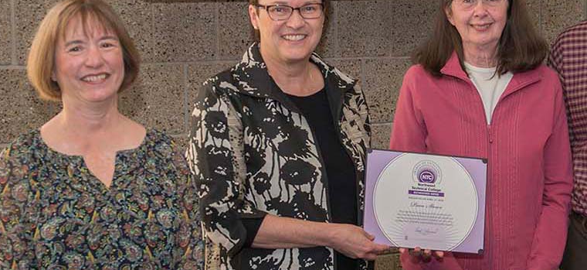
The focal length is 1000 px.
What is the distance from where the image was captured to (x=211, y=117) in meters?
2.25

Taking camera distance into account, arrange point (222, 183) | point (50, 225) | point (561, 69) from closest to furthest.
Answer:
point (50, 225)
point (222, 183)
point (561, 69)

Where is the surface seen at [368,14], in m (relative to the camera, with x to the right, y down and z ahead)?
(0.26, -0.42, 3.48)

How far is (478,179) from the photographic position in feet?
7.56

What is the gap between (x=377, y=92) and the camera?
3.51m

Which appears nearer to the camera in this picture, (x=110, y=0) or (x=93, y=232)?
(x=93, y=232)

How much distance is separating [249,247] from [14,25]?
3.79 ft

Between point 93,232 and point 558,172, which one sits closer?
point 93,232

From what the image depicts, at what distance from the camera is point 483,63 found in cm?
248

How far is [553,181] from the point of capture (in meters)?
2.49

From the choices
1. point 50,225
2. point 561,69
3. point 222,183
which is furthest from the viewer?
point 561,69

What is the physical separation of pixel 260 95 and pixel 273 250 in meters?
0.35

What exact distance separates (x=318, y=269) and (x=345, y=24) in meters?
1.34

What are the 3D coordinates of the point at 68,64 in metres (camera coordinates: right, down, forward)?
(-0.43, -0.13, 1.93)

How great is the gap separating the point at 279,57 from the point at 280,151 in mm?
227

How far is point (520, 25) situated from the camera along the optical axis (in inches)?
97.3

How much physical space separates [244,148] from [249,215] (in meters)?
0.15

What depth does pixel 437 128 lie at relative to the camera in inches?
95.7

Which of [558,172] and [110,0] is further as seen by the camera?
[110,0]

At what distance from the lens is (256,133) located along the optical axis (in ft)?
7.47

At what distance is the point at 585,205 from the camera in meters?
2.56

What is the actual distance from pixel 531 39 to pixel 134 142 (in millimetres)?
1051

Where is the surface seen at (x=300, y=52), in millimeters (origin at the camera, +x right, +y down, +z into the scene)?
(17, -191, 2305)
